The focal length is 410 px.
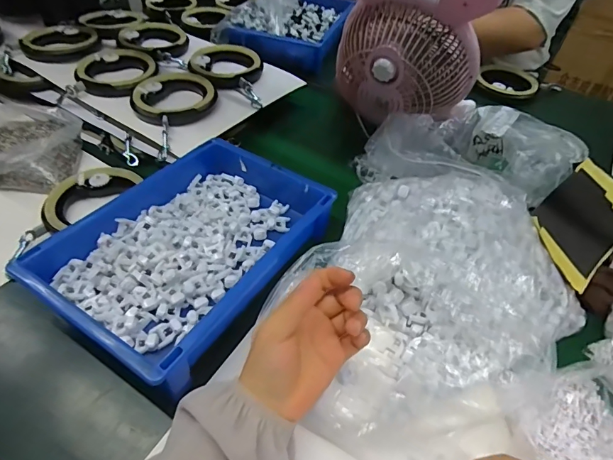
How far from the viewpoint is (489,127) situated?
1.961 ft

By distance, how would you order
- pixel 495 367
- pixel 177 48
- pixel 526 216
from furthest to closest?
pixel 177 48, pixel 526 216, pixel 495 367

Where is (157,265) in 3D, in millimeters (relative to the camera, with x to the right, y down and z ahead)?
(-163, 39, 450)

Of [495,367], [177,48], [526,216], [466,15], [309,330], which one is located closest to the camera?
[309,330]

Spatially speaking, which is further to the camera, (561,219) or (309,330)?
(561,219)

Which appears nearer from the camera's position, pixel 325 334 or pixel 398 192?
pixel 325 334

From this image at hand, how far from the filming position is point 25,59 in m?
0.719

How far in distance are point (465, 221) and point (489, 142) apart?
0.223m

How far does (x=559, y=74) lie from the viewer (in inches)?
86.70

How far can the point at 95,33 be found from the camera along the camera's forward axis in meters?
0.758

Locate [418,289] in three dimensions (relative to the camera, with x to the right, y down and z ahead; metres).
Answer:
(0.124, 0.065, 0.452)

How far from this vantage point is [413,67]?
0.578 meters

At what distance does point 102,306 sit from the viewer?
415 mm

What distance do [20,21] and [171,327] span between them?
105.5 cm

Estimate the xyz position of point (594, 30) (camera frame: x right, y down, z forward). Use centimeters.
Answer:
(142.8, -98.5, 203.2)

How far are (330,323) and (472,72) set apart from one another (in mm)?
466

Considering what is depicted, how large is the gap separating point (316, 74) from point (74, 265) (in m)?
0.604

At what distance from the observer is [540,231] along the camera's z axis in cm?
45.6

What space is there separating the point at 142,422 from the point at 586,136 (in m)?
1.620

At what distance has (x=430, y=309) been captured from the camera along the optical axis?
43.3 cm

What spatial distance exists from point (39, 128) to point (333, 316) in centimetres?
52.0

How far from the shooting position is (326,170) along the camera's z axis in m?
0.832

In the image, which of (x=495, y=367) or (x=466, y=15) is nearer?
(x=495, y=367)
